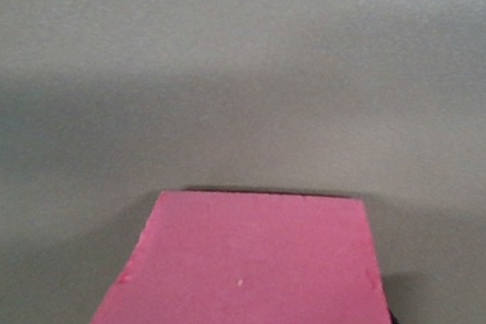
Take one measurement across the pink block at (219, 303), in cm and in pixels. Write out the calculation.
True size ≈ 5.8 cm
Edges: (102, 303), (385, 303)
Apparent size = 385 - 102 = 283 px
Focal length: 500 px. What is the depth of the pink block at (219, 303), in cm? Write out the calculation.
Depth = focal length * true size / apparent size = 500 * 5.8 / 283 = 10.2 cm
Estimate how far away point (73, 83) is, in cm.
14.6
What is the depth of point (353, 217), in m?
0.136
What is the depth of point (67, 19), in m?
0.142
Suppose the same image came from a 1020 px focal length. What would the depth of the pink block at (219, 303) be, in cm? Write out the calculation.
Depth = focal length * true size / apparent size = 1020 * 5.8 / 283 = 20.9 cm
